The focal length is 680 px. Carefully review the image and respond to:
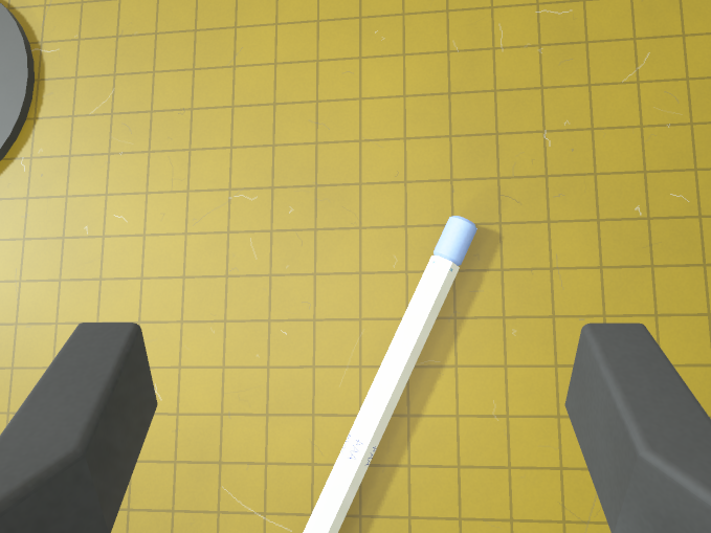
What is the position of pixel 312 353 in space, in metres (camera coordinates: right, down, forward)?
(-0.014, 0.027, 0.213)

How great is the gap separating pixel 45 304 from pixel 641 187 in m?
0.197

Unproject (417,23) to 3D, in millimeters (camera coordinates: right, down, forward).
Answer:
(21, -82, 227)

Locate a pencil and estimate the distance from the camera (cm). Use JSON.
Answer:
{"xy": [389, 384], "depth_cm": 19.9}

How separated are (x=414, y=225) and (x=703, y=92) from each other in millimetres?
98

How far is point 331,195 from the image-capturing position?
22.1cm

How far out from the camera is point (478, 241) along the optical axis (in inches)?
8.31

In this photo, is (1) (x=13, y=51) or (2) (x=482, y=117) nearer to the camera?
(2) (x=482, y=117)

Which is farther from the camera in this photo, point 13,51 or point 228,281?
point 13,51

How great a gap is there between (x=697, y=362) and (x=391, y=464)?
0.310ft

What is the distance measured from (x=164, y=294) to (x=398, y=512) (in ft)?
0.333

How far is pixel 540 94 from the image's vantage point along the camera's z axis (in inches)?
8.51

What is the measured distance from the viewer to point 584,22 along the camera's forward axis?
218mm

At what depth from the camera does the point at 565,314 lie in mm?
203

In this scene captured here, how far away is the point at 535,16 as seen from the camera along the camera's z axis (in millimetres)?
221

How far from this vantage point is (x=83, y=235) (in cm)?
23.2

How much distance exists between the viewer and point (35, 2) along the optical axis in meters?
0.251
